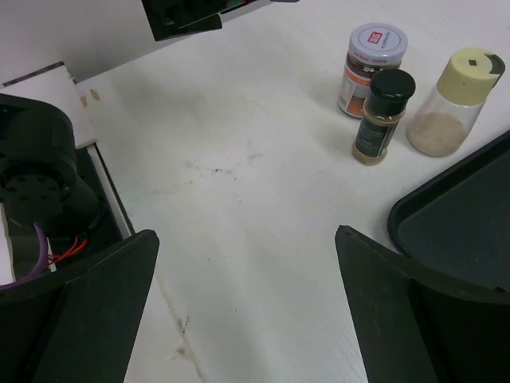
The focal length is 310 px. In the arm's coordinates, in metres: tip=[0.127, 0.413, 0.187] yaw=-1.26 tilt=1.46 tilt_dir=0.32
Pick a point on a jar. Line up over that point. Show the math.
Jar: at (378, 45)
Where the gripper would land: (264, 316)
Offset right in the picture ≈ 0.135 m
Offset up in the picture ≈ 0.250 m
Picture right, in the arm's axes = (cos(yaw), sin(yaw)) = (cos(-1.26), sin(-1.26)) = (0.306, -0.952)
Picture up, in the arm's axes = (-sin(yaw), cos(yaw)) = (0.952, 0.306)
Move = offset right · picture right + offset up · picture up = 0.135 · (0.306, -0.952) + 0.250 · (0.952, 0.306) = (0.279, -0.052) m
Goal = tip + move = (0.127, 0.413) + (0.279, -0.052) = (0.406, 0.361) m
Length of the move = √(0.279² + (-0.052)²) = 0.284 m
Lined up before the move (within 0.02 m)? 0.284 ≥ 0.02, so no
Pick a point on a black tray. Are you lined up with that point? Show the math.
Black tray: at (450, 225)
Where the gripper would land: (264, 316)
Offset right in the picture ≈ 0.197 m
Offset up in the picture ≈ 0.083 m
Picture right, in the arm's axes = (cos(yaw), sin(yaw)) = (cos(-1.26), sin(-1.26)) = (0.306, -0.952)
Picture up, in the arm's axes = (-sin(yaw), cos(yaw)) = (0.952, 0.306)
Move = offset right · picture right + offset up · picture up = 0.197 · (0.306, -0.952) + 0.083 · (0.952, 0.306) = (0.139, -0.162) m
Goal = tip + move = (0.127, 0.413) + (0.139, -0.162) = (0.266, 0.251) m
Length of the move = √(0.139² + (-0.162)²) = 0.213 m
Lined up (within 0.02 m)? 0.213 ≥ 0.02, so no
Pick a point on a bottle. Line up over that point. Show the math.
Bottle: at (441, 125)
Where the gripper would land: (264, 316)
Offset right in the picture ≈ 0.199 m
Offset up in the picture ≈ 0.179 m
Picture right, in the arm's axes = (cos(yaw), sin(yaw)) = (cos(-1.26), sin(-1.26)) = (0.306, -0.952)
Picture up, in the arm's axes = (-sin(yaw), cos(yaw)) = (0.952, 0.306)
Move = offset right · picture right + offset up · picture up = 0.199 · (0.306, -0.952) + 0.179 · (0.952, 0.306) = (0.231, -0.135) m
Goal = tip + move = (0.127, 0.413) + (0.231, -0.135) = (0.358, 0.278) m
Length of the move = √(0.231² + (-0.135)²) = 0.268 m
Lined up before the move (within 0.02 m)? 0.268 ≥ 0.02, so no
